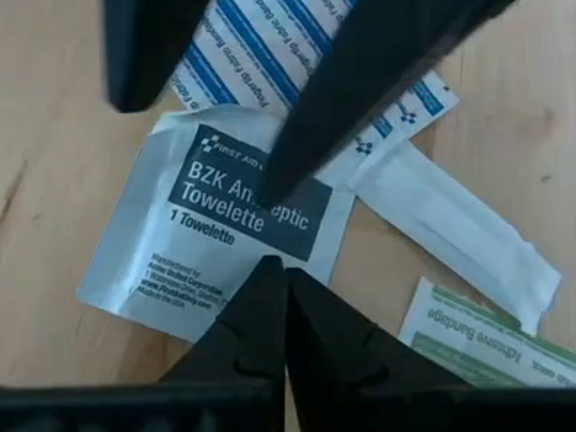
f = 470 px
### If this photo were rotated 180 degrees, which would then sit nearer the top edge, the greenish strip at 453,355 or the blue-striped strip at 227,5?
the greenish strip

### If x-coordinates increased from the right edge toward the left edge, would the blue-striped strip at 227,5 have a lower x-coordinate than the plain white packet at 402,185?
no

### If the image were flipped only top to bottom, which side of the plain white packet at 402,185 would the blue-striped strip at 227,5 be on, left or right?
left

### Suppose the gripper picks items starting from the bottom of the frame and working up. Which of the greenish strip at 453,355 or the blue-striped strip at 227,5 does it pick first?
the greenish strip

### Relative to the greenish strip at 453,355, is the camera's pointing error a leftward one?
yes

